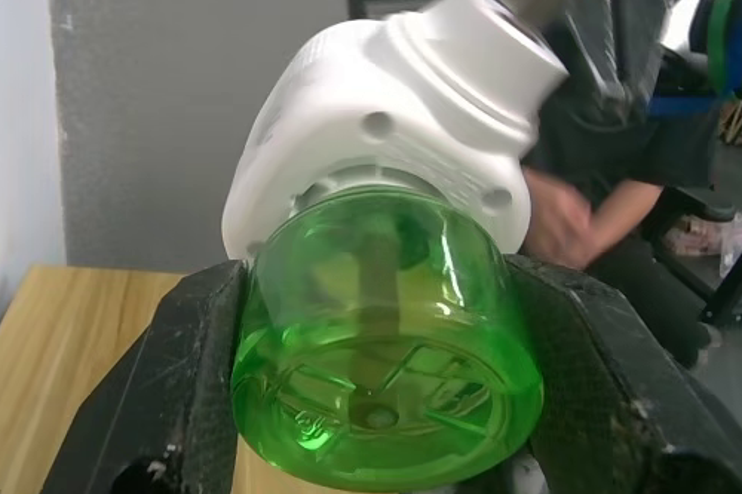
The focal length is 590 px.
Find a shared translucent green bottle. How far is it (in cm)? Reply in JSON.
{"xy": [380, 334], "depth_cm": 7.5}
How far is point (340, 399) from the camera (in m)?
0.084
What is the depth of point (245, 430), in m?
0.086
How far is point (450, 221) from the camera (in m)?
0.090
